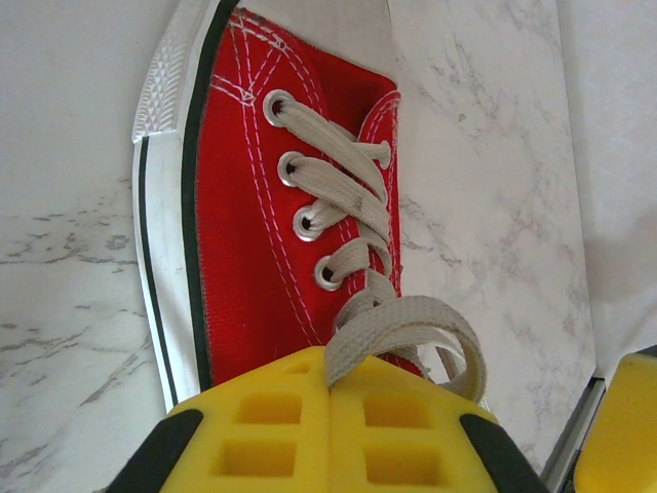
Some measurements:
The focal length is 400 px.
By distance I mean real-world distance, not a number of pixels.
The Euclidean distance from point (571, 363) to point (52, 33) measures 57 centimeters.
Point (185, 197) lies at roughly 10 centimeters from the camera.
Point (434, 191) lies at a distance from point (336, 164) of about 15 centimeters.
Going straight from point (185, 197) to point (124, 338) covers 4 centimeters.
